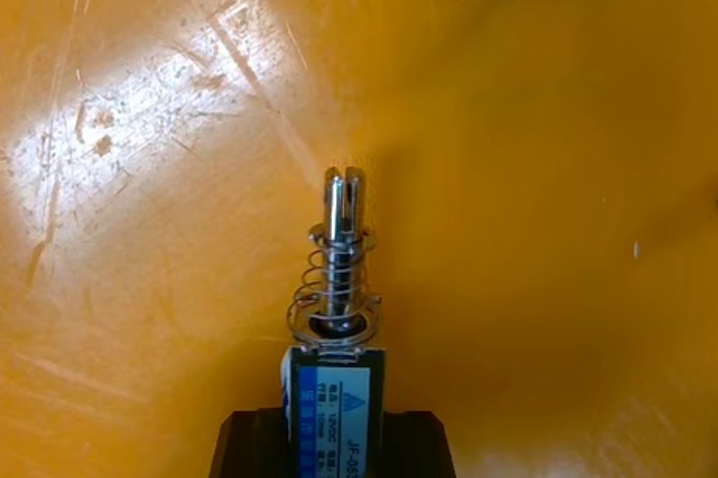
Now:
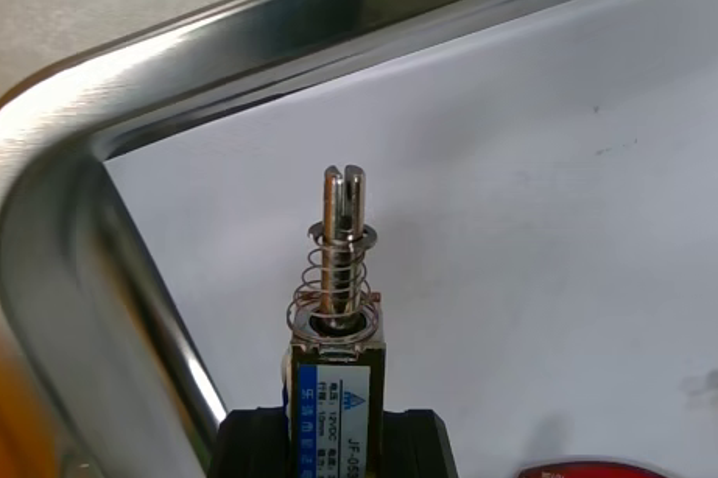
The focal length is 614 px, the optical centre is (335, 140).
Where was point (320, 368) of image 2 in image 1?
moved
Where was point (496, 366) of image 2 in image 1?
out of view
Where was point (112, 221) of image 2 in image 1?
out of view
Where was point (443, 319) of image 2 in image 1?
out of view
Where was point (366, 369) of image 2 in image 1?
moved
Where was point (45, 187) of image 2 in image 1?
out of view
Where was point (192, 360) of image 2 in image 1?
out of view
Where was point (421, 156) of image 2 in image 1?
out of view
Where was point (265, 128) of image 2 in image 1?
out of view
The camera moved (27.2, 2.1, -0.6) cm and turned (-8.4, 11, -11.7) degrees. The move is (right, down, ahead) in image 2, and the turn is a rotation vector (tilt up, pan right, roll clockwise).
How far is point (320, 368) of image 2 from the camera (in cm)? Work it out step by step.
In image 1: it moved, so can't triangulate
Estimated depth: about 9.0 cm
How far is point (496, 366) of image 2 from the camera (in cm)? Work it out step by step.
In image 1: out of view, so can't triangulate
Estimated depth: about 14.7 cm
